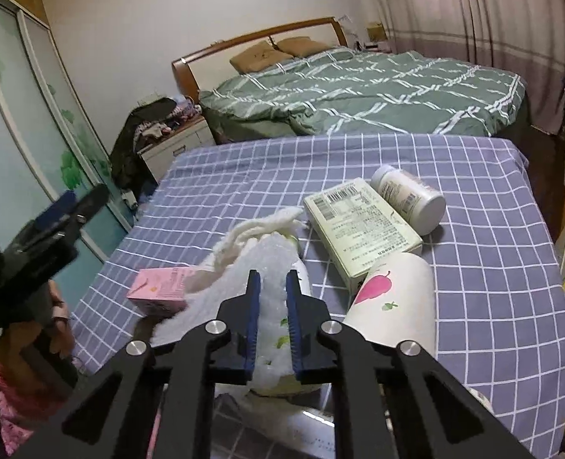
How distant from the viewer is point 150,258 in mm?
324

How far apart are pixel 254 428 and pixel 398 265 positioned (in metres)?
0.157

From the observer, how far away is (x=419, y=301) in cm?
13.7

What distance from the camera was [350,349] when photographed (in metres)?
0.069

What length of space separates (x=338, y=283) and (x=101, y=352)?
0.281 metres

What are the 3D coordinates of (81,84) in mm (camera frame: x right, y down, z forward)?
(-1691, -1210, 1383)

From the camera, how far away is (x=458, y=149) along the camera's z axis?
0.941ft

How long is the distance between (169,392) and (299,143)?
397mm

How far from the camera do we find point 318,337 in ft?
0.258

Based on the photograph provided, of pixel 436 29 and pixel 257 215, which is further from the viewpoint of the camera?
pixel 436 29

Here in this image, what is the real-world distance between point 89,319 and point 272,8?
2.832 meters

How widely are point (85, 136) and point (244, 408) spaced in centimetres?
207.9

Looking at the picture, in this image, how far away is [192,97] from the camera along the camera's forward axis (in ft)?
6.281

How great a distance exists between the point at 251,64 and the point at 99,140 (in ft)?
4.949

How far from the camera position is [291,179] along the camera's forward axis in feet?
1.214

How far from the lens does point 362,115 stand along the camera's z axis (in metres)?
0.868

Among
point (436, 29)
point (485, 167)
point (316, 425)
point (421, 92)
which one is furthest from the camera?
point (436, 29)

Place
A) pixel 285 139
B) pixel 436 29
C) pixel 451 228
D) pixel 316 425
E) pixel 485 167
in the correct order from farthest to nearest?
1. pixel 436 29
2. pixel 285 139
3. pixel 485 167
4. pixel 451 228
5. pixel 316 425

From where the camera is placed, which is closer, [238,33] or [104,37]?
[104,37]

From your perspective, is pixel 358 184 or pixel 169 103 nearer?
pixel 358 184

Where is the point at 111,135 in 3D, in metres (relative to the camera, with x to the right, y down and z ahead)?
(-1.504, -0.816, 1.765)

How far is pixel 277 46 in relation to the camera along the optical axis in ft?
6.534

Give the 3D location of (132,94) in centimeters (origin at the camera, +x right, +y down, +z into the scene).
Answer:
(-128.6, -115.3, 169.1)
